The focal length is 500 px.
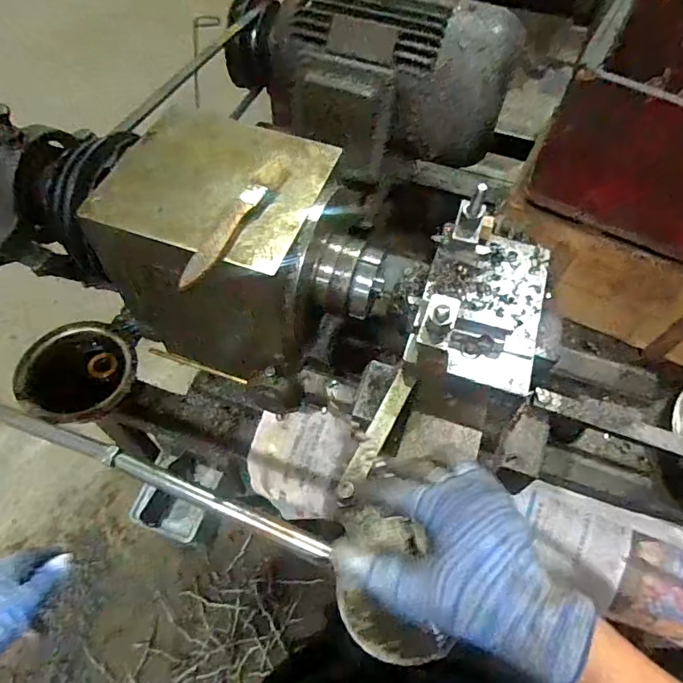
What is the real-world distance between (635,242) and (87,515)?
1363mm

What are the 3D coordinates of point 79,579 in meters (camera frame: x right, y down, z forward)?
(-0.633, 0.575, 1.200)

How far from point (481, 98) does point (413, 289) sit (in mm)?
254

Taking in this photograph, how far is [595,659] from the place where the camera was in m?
0.269

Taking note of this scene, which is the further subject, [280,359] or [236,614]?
[236,614]

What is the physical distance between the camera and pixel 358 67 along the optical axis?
1.908ft

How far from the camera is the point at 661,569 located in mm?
518

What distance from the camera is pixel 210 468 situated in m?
0.647

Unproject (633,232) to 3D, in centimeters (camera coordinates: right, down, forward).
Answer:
(32.9, -12.3, 55.9)

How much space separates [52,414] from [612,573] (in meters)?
0.640

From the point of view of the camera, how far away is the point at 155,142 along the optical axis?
0.440 m

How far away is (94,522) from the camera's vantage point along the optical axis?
1.285 metres

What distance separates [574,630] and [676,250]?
1.505 ft

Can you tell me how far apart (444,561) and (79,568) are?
1250 millimetres

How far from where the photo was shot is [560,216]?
0.590 metres

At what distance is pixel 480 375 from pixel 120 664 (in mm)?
1171

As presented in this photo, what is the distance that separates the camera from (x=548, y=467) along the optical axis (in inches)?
18.65

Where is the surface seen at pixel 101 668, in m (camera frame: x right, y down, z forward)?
(-0.540, 0.735, 1.119)

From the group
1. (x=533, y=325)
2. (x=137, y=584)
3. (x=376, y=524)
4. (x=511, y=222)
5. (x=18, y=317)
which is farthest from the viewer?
(x=18, y=317)

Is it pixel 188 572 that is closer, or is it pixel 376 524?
pixel 376 524

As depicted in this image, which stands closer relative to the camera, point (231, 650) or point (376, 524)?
point (376, 524)

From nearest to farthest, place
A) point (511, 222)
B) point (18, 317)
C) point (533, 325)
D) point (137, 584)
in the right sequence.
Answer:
point (533, 325) < point (511, 222) < point (137, 584) < point (18, 317)

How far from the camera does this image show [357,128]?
1.983 feet
